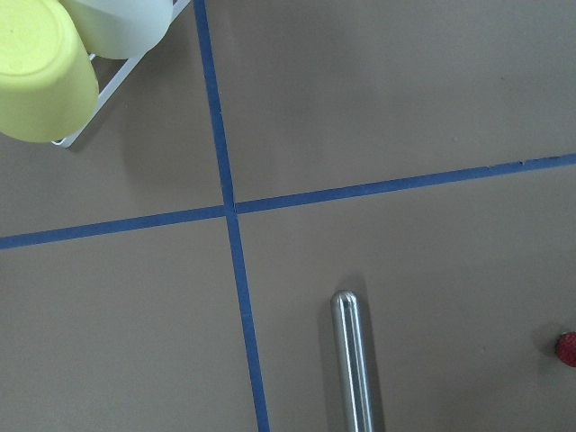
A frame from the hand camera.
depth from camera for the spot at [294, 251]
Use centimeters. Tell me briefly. Close to 37 cm.
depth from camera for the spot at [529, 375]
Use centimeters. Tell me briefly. Close to 38 cm.
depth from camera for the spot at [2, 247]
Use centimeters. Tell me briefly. Close to 35 cm.
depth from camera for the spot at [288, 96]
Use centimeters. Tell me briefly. Close to 36 cm.
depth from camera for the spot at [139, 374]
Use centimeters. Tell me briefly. Close to 36 cm.
